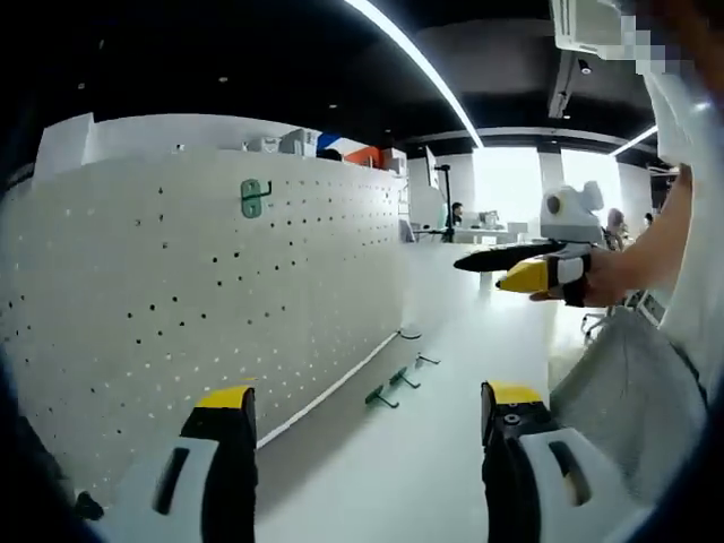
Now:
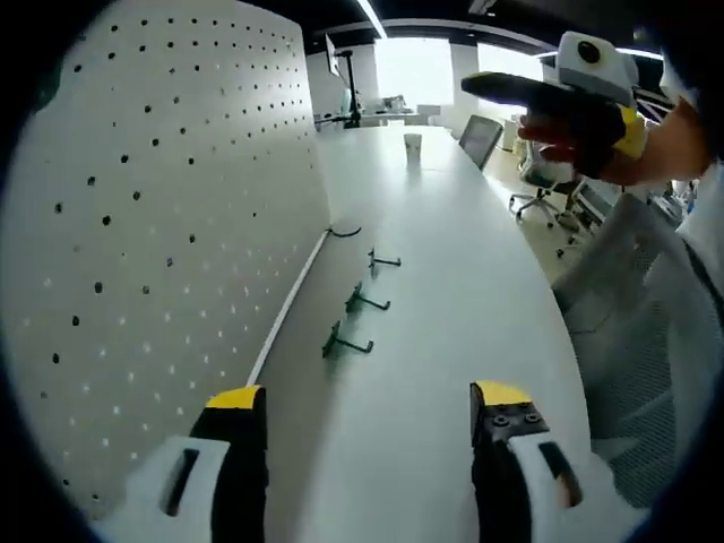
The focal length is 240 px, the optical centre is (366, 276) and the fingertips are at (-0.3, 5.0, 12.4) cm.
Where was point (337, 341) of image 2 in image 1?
[377, 397]
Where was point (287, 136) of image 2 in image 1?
[372, 250]
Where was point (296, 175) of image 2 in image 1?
[376, 280]
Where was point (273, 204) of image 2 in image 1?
[354, 297]
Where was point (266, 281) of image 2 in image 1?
[335, 356]
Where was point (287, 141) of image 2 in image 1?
[371, 253]
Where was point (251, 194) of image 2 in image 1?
[337, 286]
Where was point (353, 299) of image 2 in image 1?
[397, 376]
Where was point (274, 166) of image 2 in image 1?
[359, 269]
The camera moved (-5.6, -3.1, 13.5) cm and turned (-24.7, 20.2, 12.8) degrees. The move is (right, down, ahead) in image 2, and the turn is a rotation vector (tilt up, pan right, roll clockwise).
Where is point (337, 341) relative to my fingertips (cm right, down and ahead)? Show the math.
In image 1: (377, 397)
Lens distortion: too large to triangulate
Depth by eye: about 24.2 cm
Right of the camera: about -3.0 cm
Down from the camera: about 6.8 cm
Offset = (right, down, depth) - fingertips = (-3.0, 6.8, 24.2) - (-0.3, 5.0, 12.4) = (-2.7, 1.8, 11.8) cm
Is that point where the fingertips would close? no
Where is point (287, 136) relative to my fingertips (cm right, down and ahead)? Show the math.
In image 1: (372, 250)
Lens distortion: too large to triangulate
Depth by eye: about 24.5 cm
Right of the camera: about -9.5 cm
Down from the camera: about -17.1 cm
Offset = (right, down, depth) - fingertips = (-9.5, -17.1, 24.5) - (-0.3, 5.0, 12.4) = (-9.2, -22.1, 12.1) cm
Is that point where the fingertips would close? no
